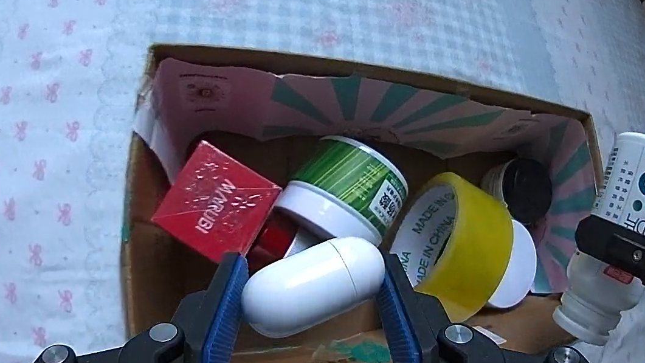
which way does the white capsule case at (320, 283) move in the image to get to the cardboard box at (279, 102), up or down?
up
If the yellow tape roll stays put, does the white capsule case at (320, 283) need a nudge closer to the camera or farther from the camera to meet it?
farther
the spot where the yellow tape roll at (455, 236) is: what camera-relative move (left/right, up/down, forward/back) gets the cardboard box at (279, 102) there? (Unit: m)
right 0.094 m, down 0.073 m and back 0.021 m
